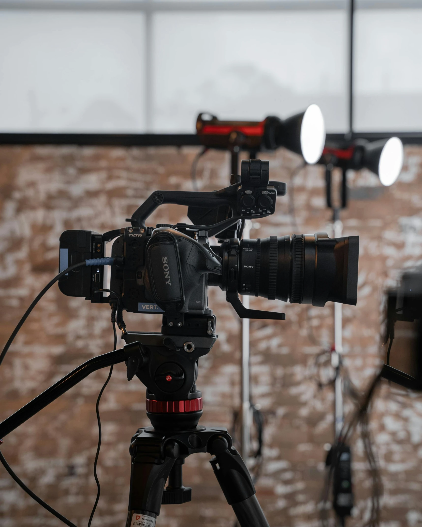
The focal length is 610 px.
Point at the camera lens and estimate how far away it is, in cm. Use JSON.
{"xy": [293, 268], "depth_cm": 99.6}
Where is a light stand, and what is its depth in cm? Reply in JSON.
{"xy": [244, 373], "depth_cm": 153.8}
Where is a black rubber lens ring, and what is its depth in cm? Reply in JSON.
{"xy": [297, 268], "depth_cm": 99.4}
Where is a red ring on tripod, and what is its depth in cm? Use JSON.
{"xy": [173, 406], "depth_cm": 96.4}
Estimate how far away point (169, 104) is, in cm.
180.3
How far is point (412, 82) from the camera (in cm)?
180.2
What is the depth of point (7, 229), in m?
1.768
